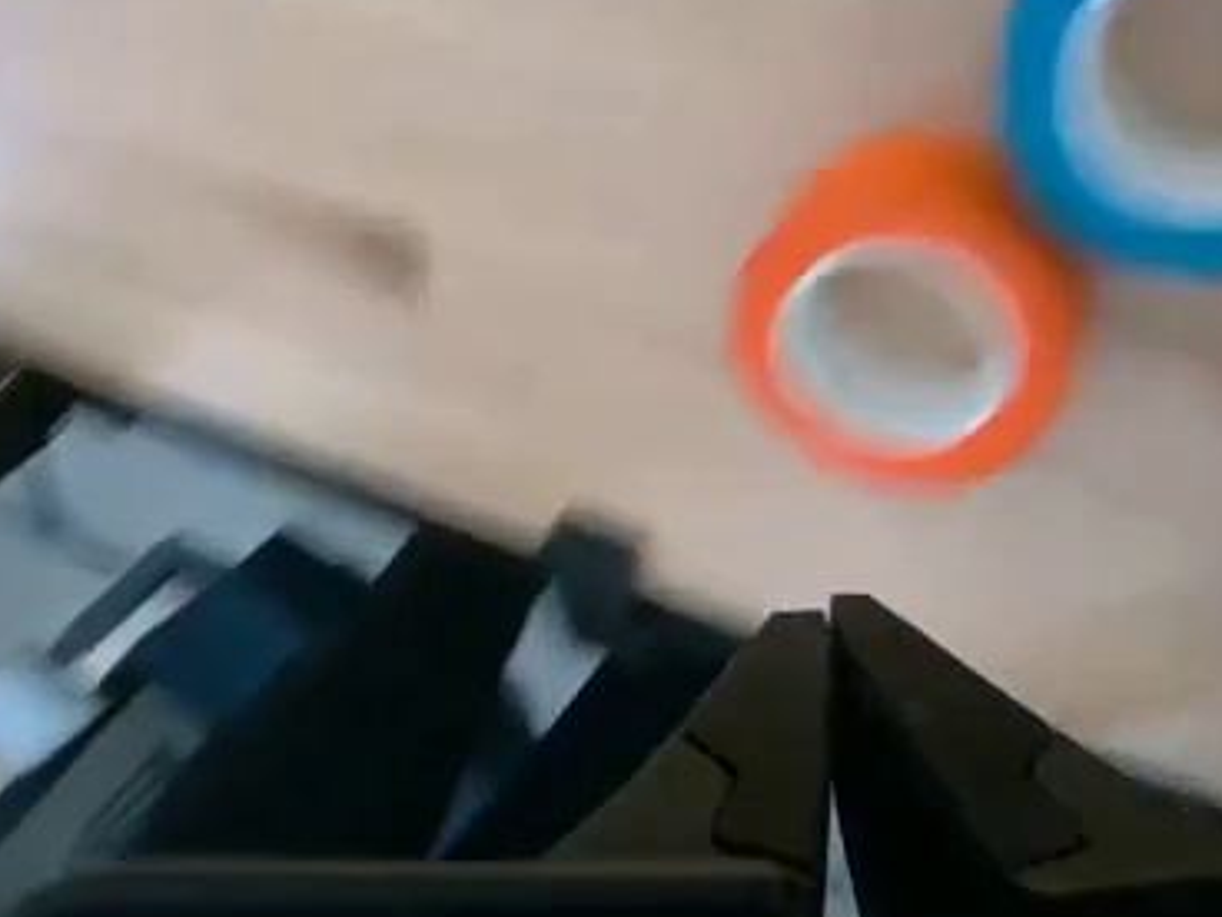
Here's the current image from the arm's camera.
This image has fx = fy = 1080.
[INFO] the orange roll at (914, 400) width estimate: 6cm
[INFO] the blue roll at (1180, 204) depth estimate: 15cm
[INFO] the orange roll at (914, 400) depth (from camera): 21cm
